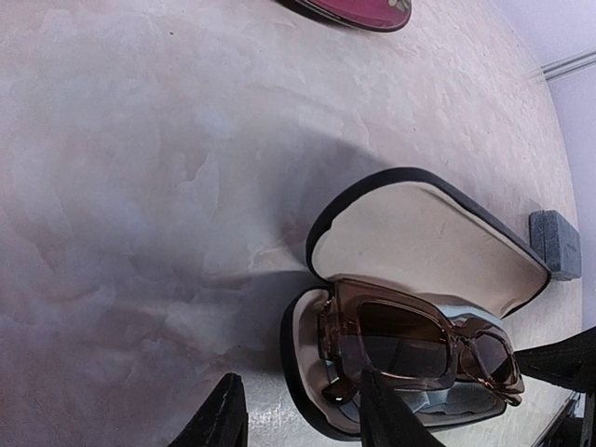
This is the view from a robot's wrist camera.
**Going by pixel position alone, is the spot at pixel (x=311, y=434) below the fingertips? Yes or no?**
Yes.

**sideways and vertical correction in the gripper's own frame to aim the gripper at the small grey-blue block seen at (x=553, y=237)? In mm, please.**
262 to the right / 43 down

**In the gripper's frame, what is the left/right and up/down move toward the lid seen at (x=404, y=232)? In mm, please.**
40 to the right / 30 up

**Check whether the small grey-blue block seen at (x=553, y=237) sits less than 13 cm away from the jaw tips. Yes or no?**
No.

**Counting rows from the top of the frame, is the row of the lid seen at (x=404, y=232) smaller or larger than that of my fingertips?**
Smaller.

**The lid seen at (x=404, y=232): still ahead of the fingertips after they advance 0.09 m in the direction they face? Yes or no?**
No.

